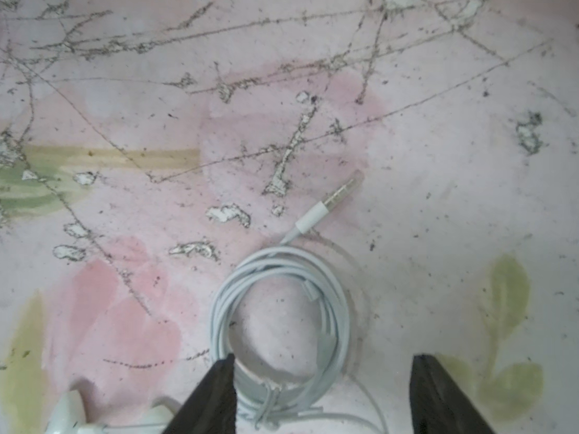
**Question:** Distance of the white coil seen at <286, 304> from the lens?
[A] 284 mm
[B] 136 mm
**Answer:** B

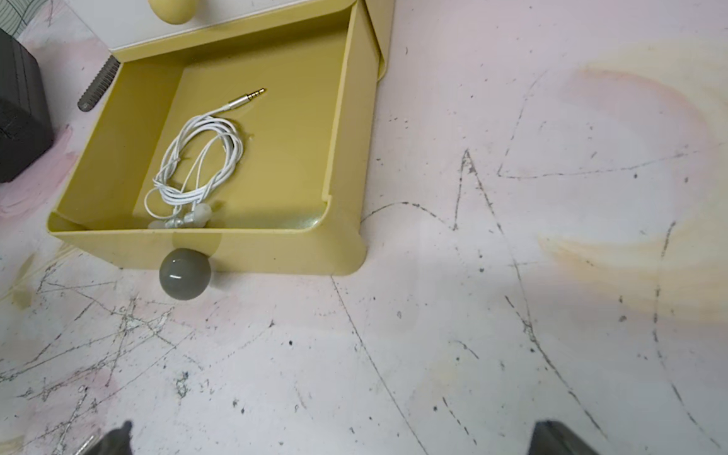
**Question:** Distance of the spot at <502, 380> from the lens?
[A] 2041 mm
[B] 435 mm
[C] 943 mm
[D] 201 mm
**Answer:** D

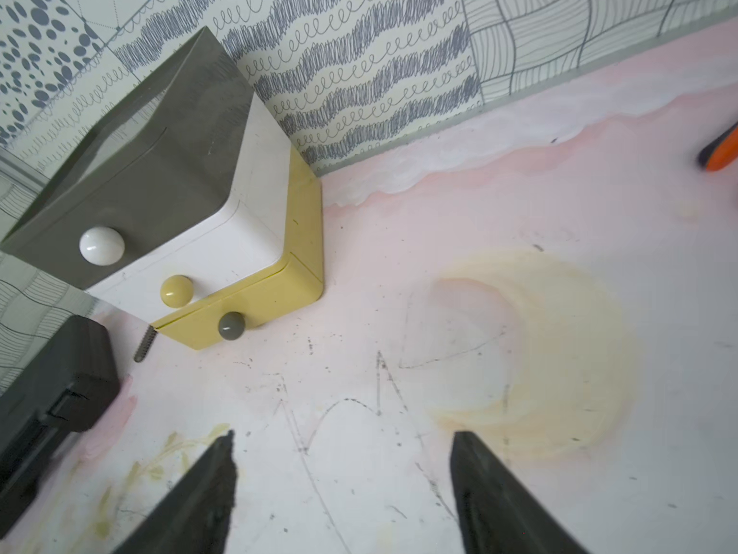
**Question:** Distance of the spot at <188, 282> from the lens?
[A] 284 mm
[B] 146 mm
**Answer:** A

